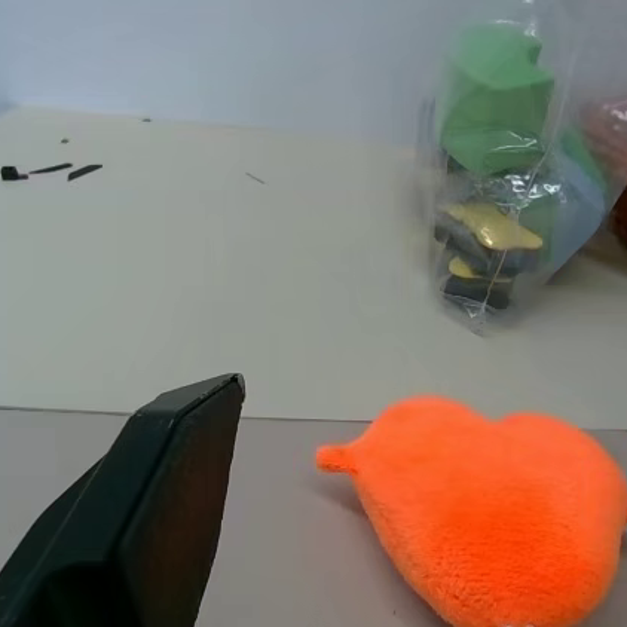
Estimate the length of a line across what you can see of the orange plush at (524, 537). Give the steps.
Actual size ~ 8.9 cm
Edge pixels: (408, 399), (587, 613)
Size in the image = sqrt((587 - 408)**2 + (613 - 399)**2) = 279 px
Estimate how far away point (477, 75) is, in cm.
34.2
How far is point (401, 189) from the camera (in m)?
0.446
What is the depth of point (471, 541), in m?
0.163
